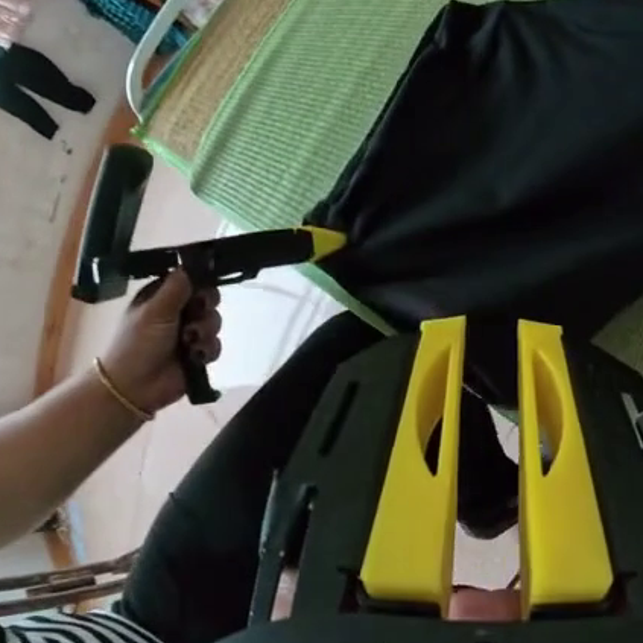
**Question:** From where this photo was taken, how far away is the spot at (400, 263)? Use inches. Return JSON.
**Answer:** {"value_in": 19.4}

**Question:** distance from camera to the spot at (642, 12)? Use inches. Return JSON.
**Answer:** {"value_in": 12.9}

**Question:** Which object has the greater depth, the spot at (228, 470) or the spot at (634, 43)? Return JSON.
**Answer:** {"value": "spot at (228, 470)"}

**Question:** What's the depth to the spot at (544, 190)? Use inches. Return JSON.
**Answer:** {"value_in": 15.5}

